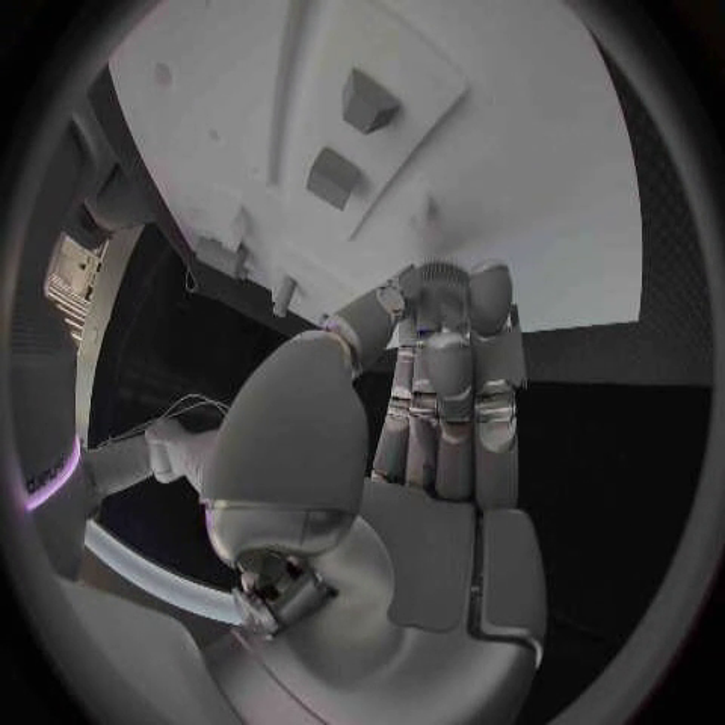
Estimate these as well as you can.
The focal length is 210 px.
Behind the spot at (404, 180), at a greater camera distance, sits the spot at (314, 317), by 204mm.
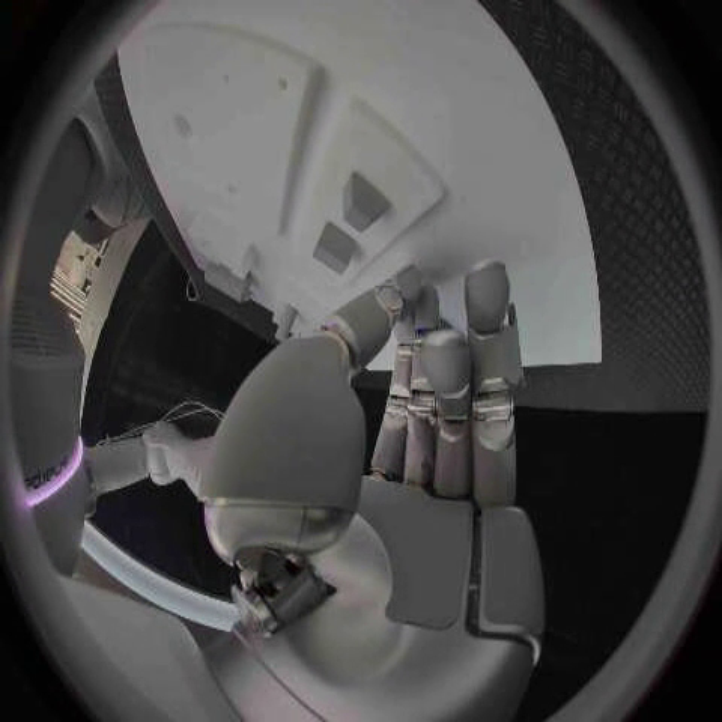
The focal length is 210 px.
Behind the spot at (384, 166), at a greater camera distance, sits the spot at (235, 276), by 148mm.
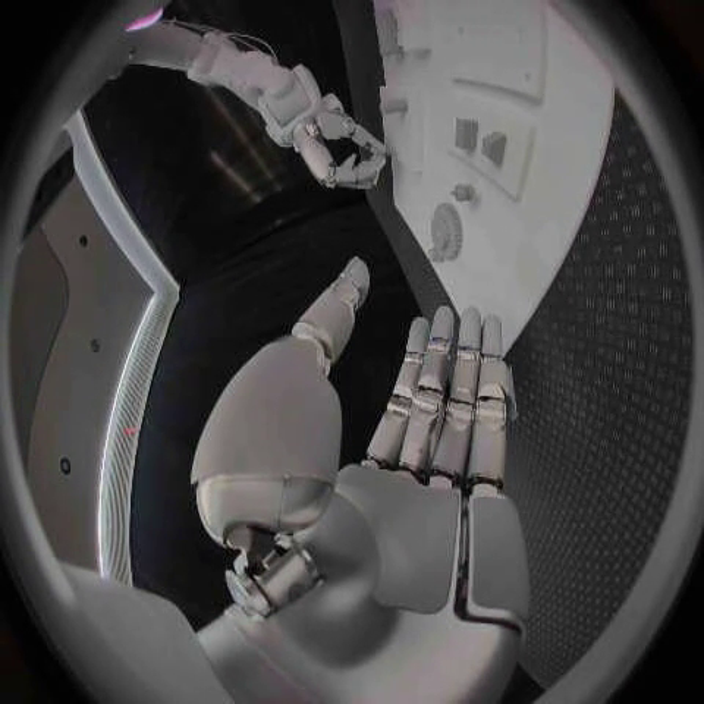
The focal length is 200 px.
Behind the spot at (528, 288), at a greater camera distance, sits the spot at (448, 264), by 134mm.
